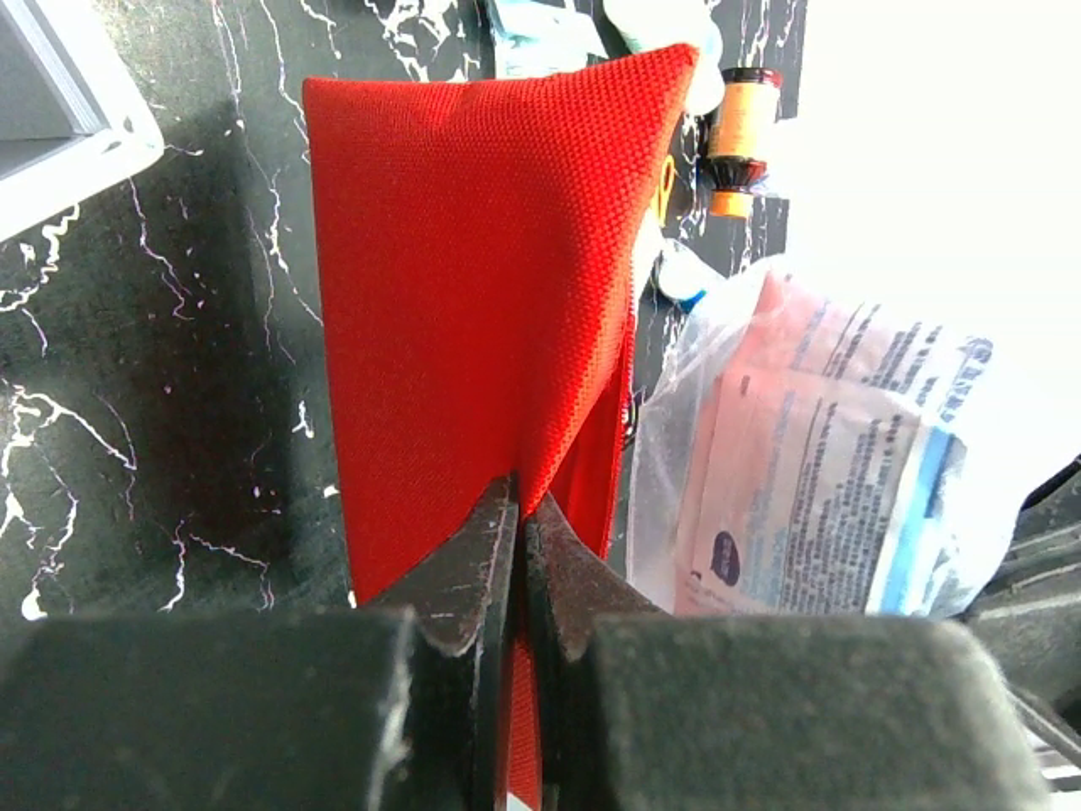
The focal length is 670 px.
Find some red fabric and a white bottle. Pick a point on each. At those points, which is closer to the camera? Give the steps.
Red fabric: pixel (482, 203), depth ≈ 13.0 cm
White bottle: pixel (651, 24), depth ≈ 33.6 cm
Depths: 13.0 < 33.6
Closer: red fabric
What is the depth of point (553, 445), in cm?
12.3
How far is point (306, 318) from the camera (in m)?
0.25
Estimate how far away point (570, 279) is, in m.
0.12
